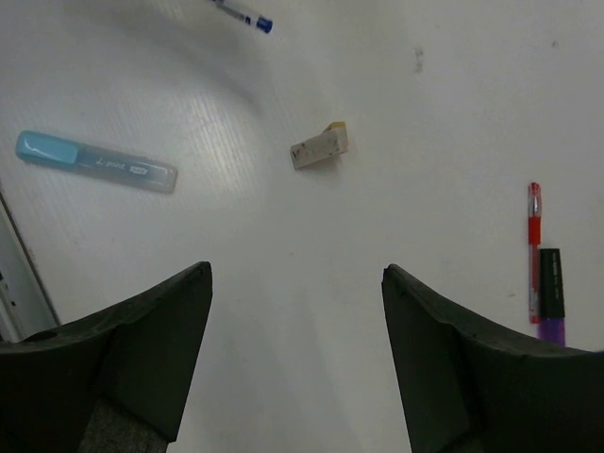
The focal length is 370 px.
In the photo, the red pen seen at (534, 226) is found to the right of the gripper.
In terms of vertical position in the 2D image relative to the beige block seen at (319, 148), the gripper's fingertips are further down.
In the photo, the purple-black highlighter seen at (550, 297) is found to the right of the gripper.
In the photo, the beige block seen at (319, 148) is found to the right of the gripper.
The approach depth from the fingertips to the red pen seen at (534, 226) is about 16.9 centimetres.
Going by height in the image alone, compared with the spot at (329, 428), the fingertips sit higher.
